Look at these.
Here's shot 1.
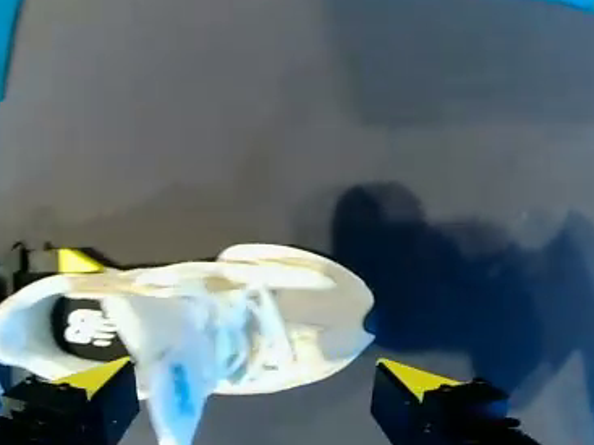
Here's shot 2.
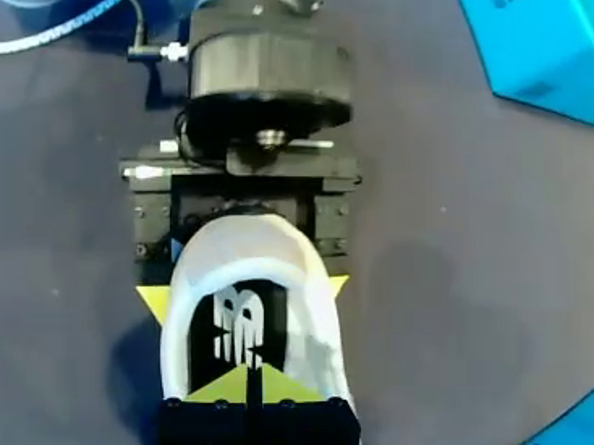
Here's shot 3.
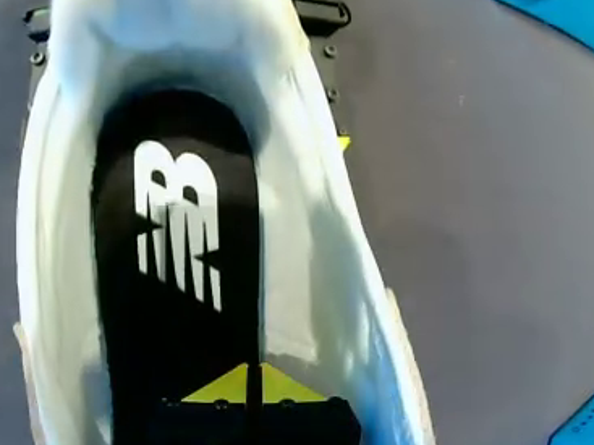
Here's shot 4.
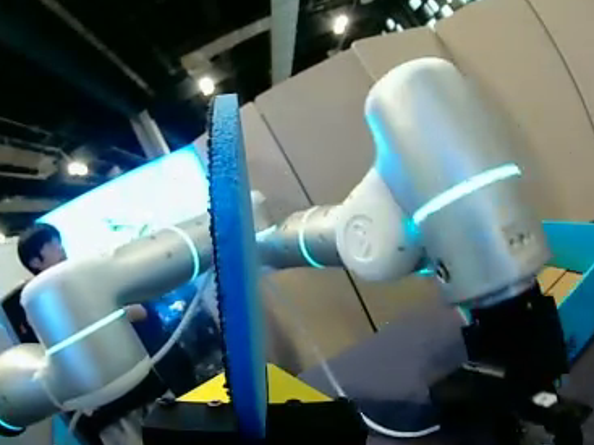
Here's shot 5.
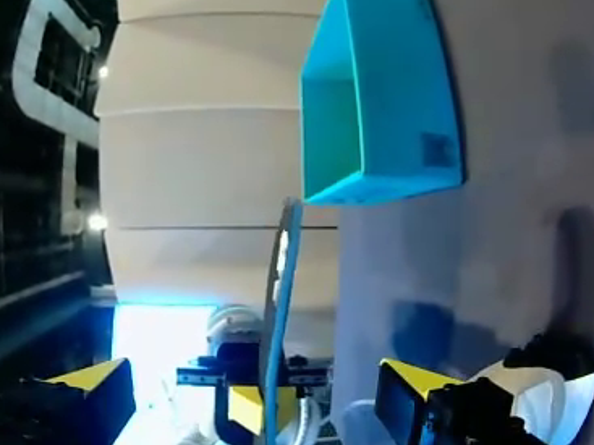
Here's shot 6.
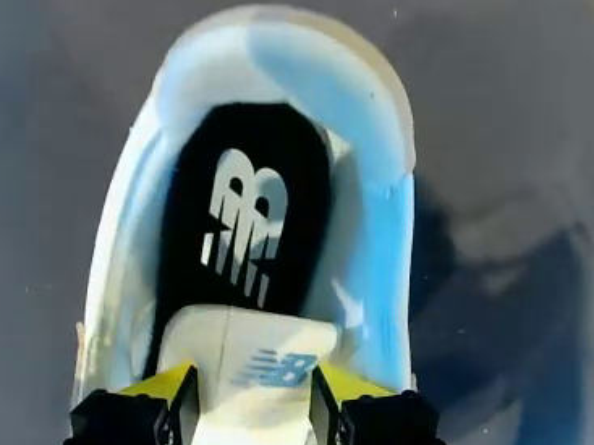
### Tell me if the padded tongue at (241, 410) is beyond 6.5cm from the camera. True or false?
true

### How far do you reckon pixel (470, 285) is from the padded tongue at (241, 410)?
14.4cm

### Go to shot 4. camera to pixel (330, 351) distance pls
213.0cm

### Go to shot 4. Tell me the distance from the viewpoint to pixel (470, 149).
21.6cm

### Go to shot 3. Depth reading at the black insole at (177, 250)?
11.0cm

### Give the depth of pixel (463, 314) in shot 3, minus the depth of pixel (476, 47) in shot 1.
-6.5cm

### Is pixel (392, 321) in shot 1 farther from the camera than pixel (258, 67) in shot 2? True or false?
true

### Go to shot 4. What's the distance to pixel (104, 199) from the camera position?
165.9cm

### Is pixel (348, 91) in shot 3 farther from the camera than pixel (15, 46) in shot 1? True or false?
false

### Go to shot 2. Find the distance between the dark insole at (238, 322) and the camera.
18.4cm

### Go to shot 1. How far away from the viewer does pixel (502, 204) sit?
24.8cm

